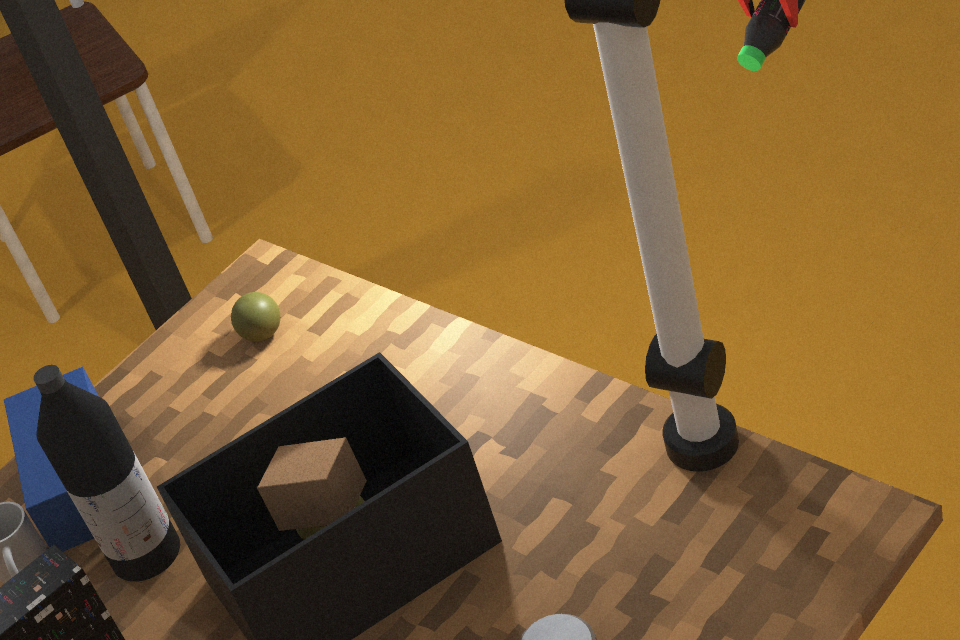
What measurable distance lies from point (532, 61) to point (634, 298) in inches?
36.32

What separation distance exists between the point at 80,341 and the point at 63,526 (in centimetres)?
163.3

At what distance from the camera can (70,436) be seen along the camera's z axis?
1.899 meters

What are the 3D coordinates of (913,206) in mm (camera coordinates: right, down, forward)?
(859, -225, 3384)

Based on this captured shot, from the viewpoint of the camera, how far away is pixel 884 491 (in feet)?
6.218

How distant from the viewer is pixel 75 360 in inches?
143.12

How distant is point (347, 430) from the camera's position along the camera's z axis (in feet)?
6.645

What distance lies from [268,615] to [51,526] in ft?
1.329

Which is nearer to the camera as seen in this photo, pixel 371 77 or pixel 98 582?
pixel 98 582

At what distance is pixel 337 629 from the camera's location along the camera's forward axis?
189.4 centimetres

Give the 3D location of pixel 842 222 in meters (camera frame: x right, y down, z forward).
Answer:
(0.721, -0.194, 3.397)

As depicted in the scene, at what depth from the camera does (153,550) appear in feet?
6.673

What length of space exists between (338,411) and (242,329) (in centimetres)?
34.4

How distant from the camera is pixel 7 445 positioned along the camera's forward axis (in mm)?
3483

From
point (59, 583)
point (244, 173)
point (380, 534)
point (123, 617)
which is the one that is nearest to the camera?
point (59, 583)

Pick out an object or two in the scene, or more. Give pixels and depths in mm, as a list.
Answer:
- bottle (764,33): 1963 mm

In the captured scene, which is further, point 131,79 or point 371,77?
point 371,77

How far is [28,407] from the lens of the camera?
2202 millimetres
